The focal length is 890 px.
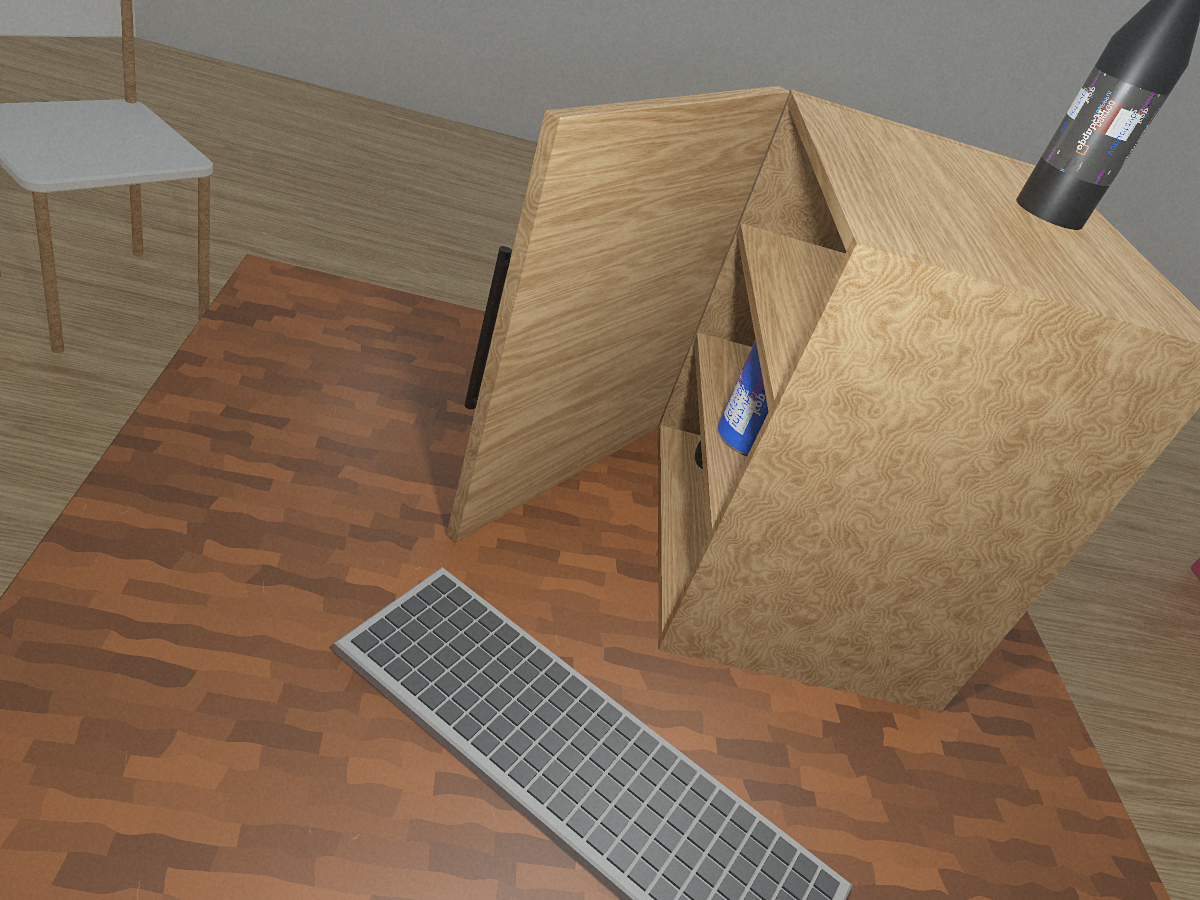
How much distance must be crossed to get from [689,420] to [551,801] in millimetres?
545

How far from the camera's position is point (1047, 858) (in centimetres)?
77.0

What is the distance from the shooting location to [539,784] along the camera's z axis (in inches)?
26.55

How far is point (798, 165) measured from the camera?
899mm

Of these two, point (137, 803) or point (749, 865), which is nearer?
point (137, 803)

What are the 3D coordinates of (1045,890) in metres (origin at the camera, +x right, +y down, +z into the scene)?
(0.374, 0.370, 0.744)

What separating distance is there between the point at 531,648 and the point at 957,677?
40.4cm

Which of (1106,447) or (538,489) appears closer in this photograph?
(1106,447)

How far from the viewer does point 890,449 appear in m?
0.679

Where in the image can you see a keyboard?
(574, 756)

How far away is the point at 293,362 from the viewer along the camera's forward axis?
3.344 ft

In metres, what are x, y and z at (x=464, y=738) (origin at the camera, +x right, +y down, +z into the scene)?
(-0.106, 0.225, 0.691)

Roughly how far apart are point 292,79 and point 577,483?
378.1cm

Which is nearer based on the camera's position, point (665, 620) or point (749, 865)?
point (749, 865)

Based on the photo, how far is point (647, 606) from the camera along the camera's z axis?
0.873m

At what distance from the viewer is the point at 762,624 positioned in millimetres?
805

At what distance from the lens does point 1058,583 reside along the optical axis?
2625 millimetres

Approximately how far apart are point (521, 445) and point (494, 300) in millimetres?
160
